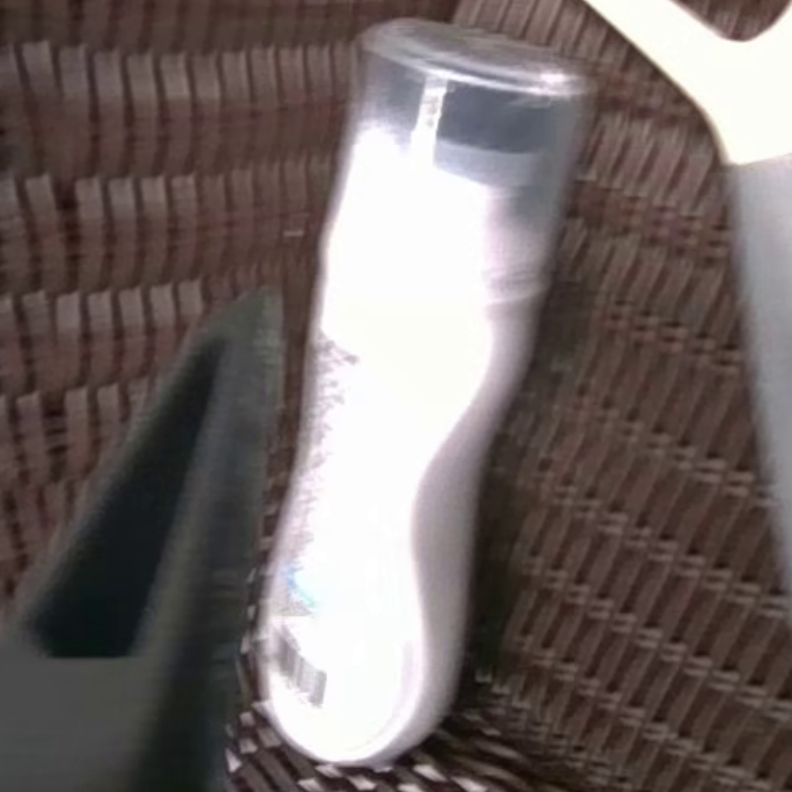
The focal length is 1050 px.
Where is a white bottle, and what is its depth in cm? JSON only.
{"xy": [465, 127], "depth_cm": 16.8}
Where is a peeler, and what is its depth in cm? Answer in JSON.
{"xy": [770, 83], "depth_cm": 15.4}
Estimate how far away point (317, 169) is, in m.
0.20
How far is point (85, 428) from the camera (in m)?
0.19
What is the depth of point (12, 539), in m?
0.19
